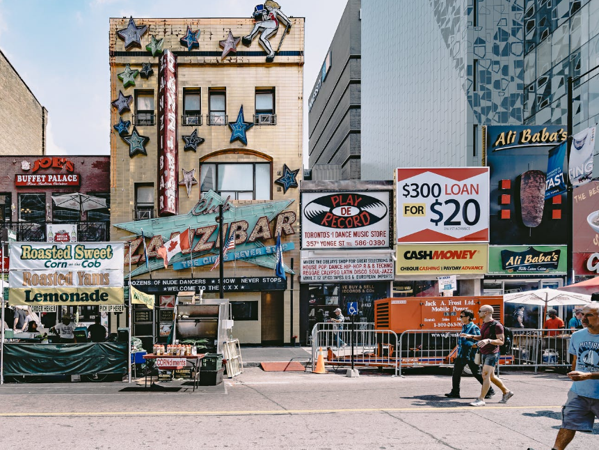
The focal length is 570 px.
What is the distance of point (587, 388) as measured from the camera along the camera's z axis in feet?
20.0

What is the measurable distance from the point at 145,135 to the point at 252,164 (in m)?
5.00

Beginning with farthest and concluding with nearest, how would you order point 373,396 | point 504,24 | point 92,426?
point 504,24 → point 373,396 → point 92,426

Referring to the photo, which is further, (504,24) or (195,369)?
(504,24)

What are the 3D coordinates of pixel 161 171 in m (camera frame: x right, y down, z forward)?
(-5.98, -2.31, 24.57)

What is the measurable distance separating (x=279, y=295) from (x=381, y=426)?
58.1ft

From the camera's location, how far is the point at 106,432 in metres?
8.09

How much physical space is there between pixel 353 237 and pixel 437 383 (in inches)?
471

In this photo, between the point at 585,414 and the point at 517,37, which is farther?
the point at 517,37

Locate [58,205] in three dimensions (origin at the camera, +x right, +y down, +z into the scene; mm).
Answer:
(-10959, -871, 25704)

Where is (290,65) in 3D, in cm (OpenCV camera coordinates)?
(-42, -733, 2604)

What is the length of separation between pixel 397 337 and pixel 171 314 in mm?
13013

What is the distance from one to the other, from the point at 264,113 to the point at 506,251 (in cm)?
1259

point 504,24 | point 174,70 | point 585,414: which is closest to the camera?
point 585,414

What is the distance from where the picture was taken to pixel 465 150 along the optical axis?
118 ft

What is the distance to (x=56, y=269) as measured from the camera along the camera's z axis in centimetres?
1382

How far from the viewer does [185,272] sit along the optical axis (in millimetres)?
24859

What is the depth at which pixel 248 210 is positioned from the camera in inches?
992

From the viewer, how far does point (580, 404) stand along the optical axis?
20.0 feet

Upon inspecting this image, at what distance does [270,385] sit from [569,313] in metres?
18.2

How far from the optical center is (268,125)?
84.8ft

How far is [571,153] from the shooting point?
17752mm

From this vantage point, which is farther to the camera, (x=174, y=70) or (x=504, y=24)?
(x=504, y=24)
